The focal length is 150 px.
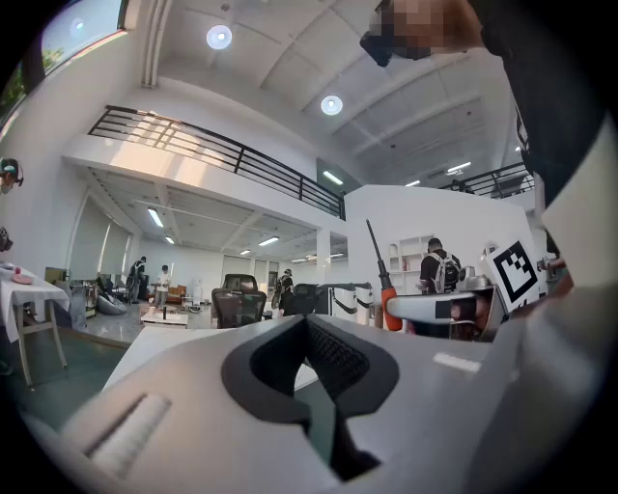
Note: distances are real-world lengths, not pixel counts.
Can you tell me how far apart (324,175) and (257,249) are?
148.56 inches

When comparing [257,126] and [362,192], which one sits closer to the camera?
[257,126]

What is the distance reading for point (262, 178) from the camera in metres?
2.70

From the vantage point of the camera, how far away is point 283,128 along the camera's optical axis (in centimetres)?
321.1

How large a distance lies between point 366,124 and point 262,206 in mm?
4227

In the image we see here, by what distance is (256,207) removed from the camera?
8.333 feet

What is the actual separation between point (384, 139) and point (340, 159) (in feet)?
5.74

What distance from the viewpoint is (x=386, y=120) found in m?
3.32

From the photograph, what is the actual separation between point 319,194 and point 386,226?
6.462ft

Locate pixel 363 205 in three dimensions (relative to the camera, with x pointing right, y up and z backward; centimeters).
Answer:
(149.9, 108.0, -368.8)

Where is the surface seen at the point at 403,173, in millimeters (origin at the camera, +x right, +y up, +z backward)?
(4145, 3134, -5291)

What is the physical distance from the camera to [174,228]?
350.7 cm

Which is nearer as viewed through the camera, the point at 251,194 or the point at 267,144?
the point at 251,194

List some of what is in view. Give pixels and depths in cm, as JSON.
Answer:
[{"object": "screwdriver", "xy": [383, 289], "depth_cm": 18.4}]

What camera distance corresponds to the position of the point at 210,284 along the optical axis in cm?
519.5

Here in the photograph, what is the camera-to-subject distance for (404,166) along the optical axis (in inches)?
194.88

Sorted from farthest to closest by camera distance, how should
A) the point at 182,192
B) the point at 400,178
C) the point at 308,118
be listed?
the point at 400,178 → the point at 308,118 → the point at 182,192

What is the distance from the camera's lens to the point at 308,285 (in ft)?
5.53
